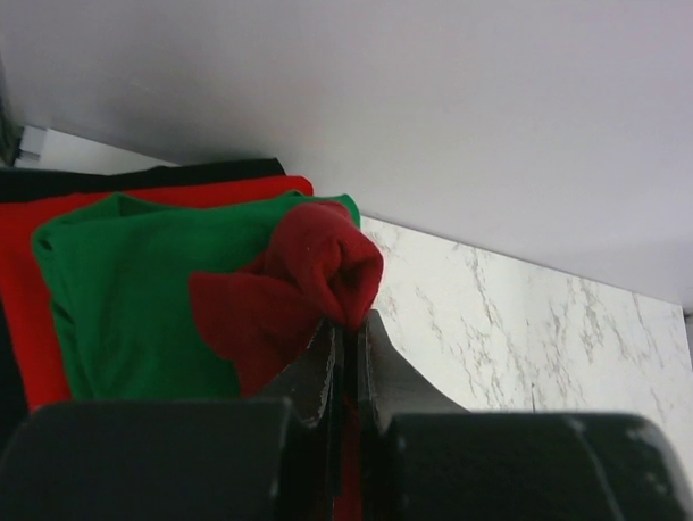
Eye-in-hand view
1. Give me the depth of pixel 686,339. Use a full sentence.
The camera depth at pixel 686,339 is 0.877 meters.
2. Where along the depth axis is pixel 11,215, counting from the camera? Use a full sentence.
The estimated depth of pixel 11,215 from the camera is 0.239 meters.
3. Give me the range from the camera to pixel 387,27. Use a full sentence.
Pixel 387,27 lies at roughly 0.243 meters from the camera.
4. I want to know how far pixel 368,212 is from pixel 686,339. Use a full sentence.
From pixel 368,212 to pixel 686,339 it is 0.795 meters.
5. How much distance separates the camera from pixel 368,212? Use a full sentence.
The distance from the camera to pixel 368,212 comes out to 0.499 meters.
